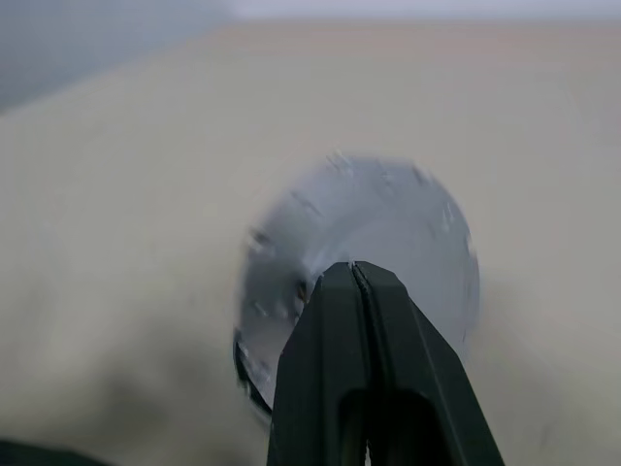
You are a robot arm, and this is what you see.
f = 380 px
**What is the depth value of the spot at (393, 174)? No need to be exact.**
Estimated at 11 cm.

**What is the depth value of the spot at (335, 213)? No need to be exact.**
Estimated at 10 cm.

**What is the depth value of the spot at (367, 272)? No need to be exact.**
Estimated at 8 cm.

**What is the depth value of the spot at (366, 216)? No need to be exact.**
Estimated at 10 cm.

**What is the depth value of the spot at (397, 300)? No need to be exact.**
Estimated at 7 cm.

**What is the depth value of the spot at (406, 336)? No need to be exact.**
Estimated at 6 cm.

